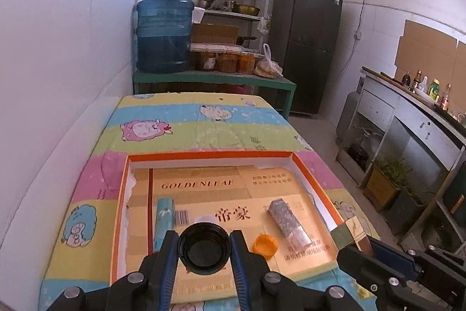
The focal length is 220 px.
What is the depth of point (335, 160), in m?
1.452
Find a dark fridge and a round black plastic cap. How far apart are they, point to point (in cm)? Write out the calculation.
Dark fridge: at (307, 9), depth ≈ 130.5 cm
Round black plastic cap: at (204, 245), depth ≈ 12.2 cm
Gap in the image plane ≈ 183.2 cm
Depth gap = 130.5 - 12.2 = 118.3 cm
Distance = sqrt(gap in the image plane^2 + depth gap^2) = sqrt(183.2^2 + 118.3^2) = 218.1 cm
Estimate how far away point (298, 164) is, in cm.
36.6
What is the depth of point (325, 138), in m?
1.740
